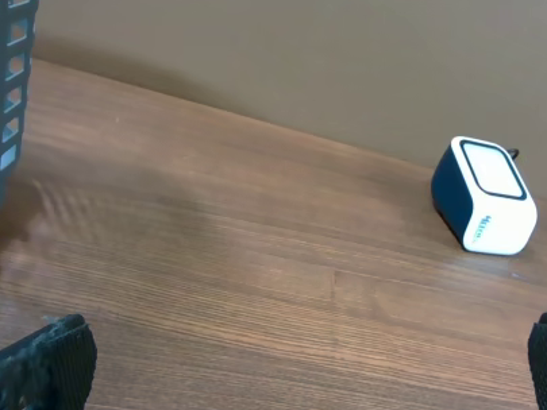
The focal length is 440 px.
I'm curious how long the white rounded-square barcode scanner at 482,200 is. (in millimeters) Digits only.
144
